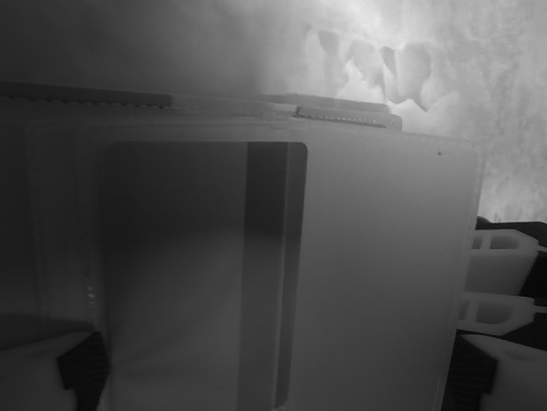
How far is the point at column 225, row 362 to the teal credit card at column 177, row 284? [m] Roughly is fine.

0.03

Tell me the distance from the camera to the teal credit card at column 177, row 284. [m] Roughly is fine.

0.10

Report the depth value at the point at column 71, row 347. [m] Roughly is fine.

0.08

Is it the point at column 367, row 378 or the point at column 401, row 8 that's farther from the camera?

point at column 401, row 8

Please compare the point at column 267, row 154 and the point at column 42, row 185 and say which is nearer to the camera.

point at column 42, row 185

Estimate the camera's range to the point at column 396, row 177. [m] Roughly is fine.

0.09

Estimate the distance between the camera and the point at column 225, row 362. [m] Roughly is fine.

0.12

